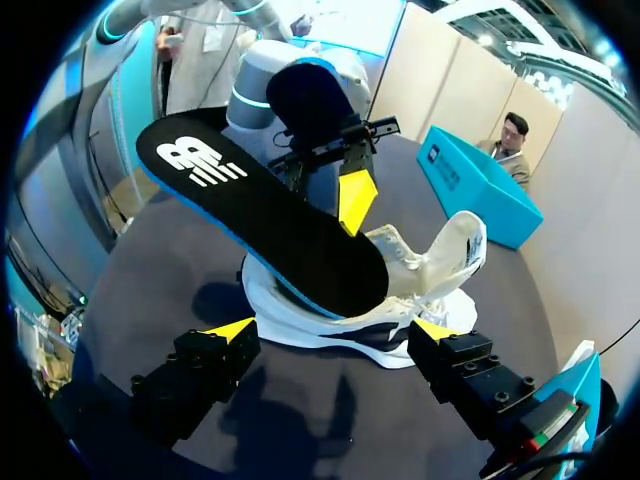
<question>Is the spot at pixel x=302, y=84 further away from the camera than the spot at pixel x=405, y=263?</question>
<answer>nope</answer>
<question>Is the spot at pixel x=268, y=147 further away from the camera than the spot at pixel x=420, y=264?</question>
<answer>yep</answer>
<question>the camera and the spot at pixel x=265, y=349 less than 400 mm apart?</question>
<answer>yep</answer>
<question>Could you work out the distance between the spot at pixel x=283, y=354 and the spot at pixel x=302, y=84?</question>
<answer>263 mm</answer>
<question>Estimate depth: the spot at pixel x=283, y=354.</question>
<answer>201 mm</answer>
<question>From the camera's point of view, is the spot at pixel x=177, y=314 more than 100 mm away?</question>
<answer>yep</answer>
